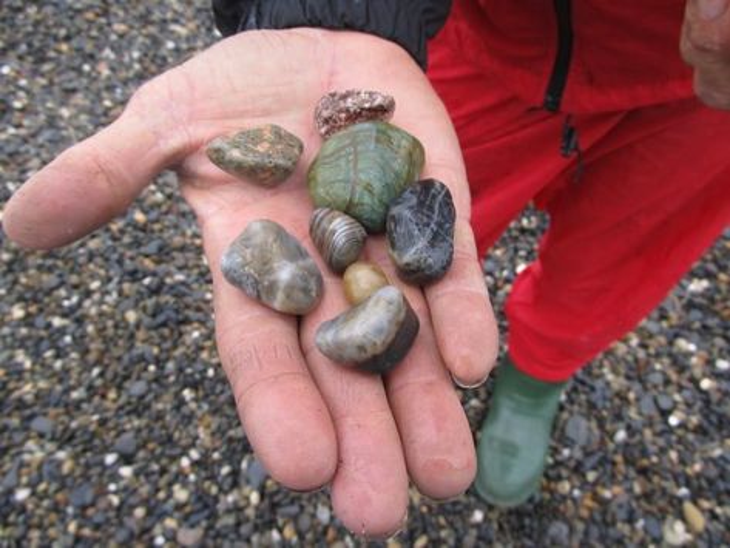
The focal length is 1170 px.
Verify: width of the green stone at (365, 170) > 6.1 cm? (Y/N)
N.
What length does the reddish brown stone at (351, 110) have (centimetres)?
About 2.6 cm.
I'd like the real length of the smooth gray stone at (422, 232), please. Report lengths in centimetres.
Probably 3.2 cm.
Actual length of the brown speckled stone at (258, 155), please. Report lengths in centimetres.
Probably 2.9 cm.
